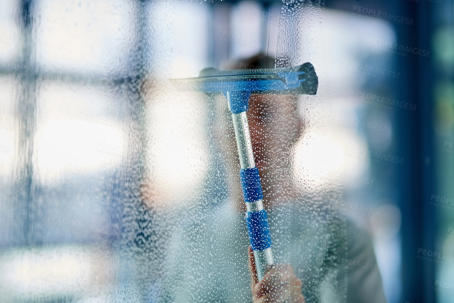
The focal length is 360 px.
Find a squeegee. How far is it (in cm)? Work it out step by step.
Position in the image: (239, 108)
Edge pixels: (249, 70), (258, 279)
Apparent size = sqrt((258 - 249)**2 + (279 - 70)**2) = 209 px
Physical size ~ 31.0 cm
Distance from the camera = focal length * physical size / apparent size = 360 * 31.0 / 209 = 53.4 cm
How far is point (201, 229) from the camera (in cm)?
56.2
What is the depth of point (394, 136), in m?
0.595
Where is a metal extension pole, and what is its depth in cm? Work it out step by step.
Position in the image: (253, 197)
Edge pixels: (239, 112), (261, 279)
Apparent size = sqrt((261 - 239)**2 + (279 - 112)**2) = 168 px
Physical size ~ 24.6 cm
Distance from the camera = focal length * physical size / apparent size = 360 * 24.6 / 168 = 52.7 cm
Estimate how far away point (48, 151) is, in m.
0.579
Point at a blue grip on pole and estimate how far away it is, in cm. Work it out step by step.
Position in the image: (258, 230)
Edge pixels: (255, 211), (262, 250)
Apparent size = sqrt((262 - 255)**2 + (250 - 211)**2) = 40 px
Physical size ~ 5.7 cm
Distance from the camera = focal length * physical size / apparent size = 360 * 5.7 / 40 = 51.3 cm
